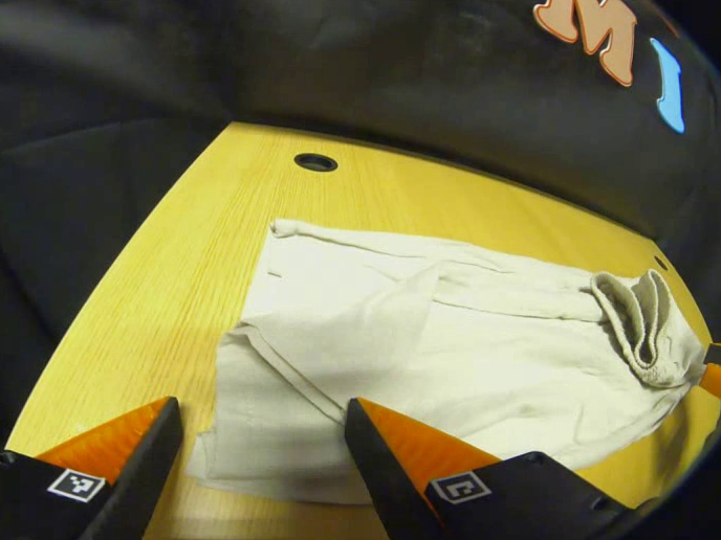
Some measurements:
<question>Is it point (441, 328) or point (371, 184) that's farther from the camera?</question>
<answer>Point (371, 184)</answer>
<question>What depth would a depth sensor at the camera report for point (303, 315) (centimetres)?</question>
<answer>19.4 cm</answer>
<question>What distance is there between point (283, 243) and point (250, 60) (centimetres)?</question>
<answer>31.0 cm</answer>
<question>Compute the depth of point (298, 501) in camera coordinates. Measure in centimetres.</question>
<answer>11.2 cm</answer>
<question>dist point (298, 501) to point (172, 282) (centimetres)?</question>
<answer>16.6 cm</answer>
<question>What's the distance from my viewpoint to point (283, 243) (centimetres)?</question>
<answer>24.6 cm</answer>
